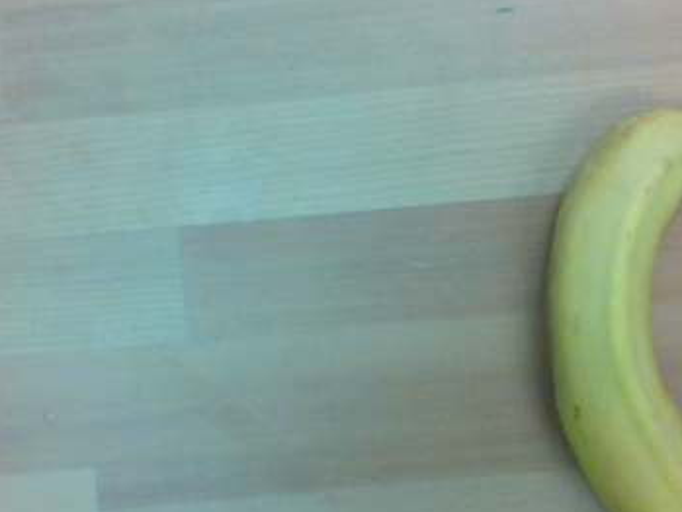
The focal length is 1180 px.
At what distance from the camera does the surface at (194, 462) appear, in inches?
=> 16.5 in.
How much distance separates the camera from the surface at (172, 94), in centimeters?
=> 42.6 cm.
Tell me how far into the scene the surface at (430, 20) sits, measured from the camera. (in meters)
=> 0.430 m.
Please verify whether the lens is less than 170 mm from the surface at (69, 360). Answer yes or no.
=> No.
